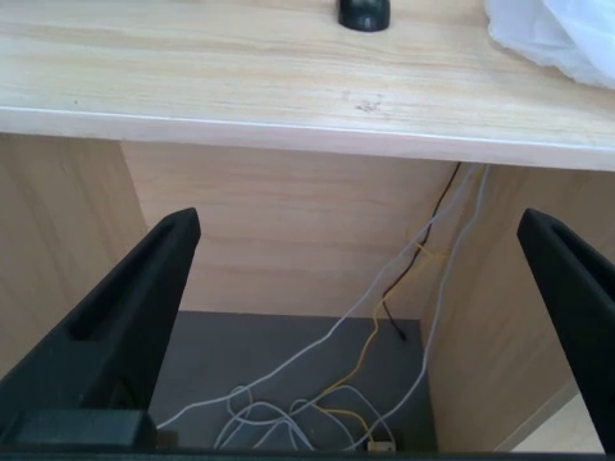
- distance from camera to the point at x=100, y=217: 31 inches
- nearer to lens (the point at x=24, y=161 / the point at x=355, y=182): the point at x=24, y=161
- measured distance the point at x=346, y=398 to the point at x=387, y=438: 5 inches
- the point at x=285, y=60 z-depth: 14 inches
